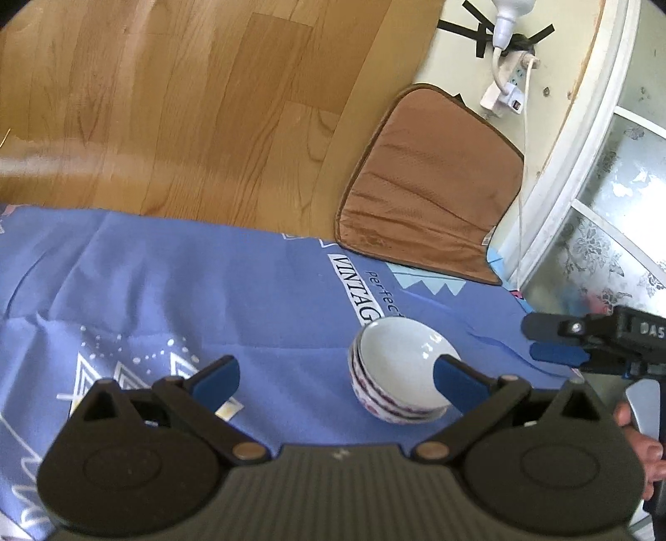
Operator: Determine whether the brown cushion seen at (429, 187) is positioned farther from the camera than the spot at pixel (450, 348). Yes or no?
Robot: Yes
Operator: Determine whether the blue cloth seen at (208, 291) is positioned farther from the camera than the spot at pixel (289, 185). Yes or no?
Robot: No
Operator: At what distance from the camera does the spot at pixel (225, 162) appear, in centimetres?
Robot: Around 42.3 centimetres
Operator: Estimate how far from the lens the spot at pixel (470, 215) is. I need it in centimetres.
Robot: Around 59.7 centimetres
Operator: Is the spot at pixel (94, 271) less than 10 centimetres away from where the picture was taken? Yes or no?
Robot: No
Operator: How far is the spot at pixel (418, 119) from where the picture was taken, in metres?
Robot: Around 0.443 metres
